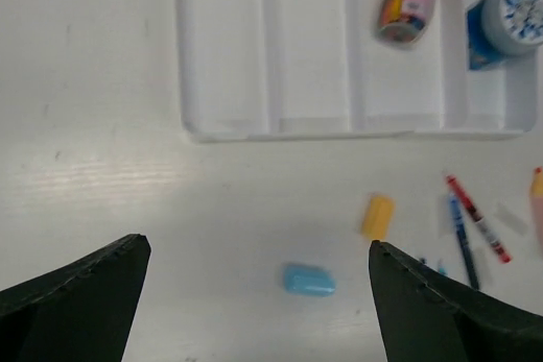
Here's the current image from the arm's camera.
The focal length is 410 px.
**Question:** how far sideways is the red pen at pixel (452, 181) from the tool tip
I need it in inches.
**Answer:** 7.4 in right.

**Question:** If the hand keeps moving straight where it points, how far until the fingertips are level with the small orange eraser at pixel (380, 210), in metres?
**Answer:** About 0.159 m.

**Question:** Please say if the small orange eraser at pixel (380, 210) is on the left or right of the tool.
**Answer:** Right.

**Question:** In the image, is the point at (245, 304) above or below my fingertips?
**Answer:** Below.

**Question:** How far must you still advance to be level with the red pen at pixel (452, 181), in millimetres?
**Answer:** About 199 mm.

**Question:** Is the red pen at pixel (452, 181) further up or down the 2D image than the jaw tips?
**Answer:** Up.

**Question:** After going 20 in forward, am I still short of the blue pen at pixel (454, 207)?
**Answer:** No.

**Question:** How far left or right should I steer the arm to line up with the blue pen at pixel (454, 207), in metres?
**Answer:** 0.190 m right.

